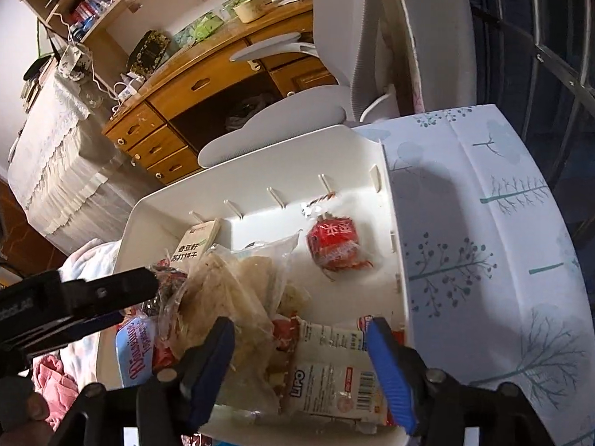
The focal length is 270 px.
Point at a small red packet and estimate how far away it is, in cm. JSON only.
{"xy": [334, 243], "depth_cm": 23.6}
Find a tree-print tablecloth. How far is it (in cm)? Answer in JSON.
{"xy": [476, 234], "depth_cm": 21.4}
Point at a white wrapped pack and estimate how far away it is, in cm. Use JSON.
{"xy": [334, 385], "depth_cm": 15.5}
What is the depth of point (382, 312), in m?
0.222
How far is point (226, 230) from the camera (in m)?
0.337
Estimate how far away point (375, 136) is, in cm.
31.3
